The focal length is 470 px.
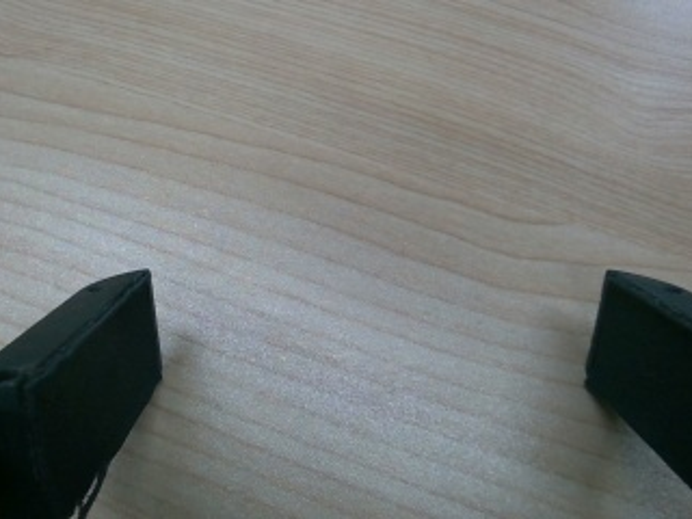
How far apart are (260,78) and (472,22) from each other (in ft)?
0.230

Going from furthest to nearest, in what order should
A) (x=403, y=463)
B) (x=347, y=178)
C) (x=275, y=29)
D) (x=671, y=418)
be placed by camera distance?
(x=275, y=29), (x=347, y=178), (x=403, y=463), (x=671, y=418)

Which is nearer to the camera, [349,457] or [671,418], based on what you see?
[671,418]

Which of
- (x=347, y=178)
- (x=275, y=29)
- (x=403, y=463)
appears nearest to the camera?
(x=403, y=463)

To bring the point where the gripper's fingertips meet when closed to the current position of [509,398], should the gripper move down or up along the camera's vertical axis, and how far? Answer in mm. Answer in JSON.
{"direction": "down", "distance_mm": 22}

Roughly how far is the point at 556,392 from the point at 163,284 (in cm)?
8.8

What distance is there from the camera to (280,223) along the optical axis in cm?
11.4

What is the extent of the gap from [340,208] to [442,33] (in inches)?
2.85

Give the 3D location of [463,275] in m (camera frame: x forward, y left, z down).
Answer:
(0.109, -0.027, 0.004)

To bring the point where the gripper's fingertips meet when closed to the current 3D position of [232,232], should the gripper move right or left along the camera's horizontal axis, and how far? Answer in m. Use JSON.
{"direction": "left", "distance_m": 0.033}

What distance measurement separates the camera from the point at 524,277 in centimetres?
10.9

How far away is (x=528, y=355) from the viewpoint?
101 mm

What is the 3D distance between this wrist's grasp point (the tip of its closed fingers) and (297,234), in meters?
0.021

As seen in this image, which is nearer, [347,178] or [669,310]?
[669,310]

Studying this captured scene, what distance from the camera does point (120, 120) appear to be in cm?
12.8

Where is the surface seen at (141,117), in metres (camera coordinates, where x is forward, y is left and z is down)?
(0.128, 0.057, -0.039)

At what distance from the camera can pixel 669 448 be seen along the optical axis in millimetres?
71

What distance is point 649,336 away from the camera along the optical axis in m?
0.073

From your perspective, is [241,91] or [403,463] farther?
[241,91]

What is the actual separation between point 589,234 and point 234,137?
0.307 ft

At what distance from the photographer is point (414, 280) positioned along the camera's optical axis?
10.8 centimetres

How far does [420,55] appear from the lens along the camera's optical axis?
0.142m

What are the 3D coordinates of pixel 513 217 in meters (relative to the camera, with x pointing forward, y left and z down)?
(0.117, -0.041, -0.010)

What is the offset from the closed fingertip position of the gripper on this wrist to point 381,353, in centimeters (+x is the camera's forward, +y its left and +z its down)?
(-1.2, -0.2, 1.4)

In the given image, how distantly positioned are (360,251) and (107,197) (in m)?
0.065

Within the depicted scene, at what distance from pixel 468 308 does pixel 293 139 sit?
0.063 m

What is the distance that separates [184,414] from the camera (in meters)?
0.093
